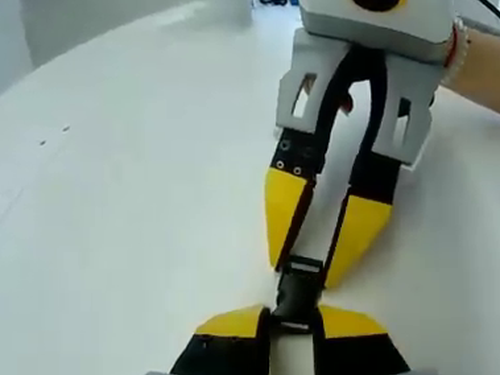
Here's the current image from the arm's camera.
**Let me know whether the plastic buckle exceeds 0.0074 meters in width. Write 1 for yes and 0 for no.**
1

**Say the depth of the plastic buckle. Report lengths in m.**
0.116 meters

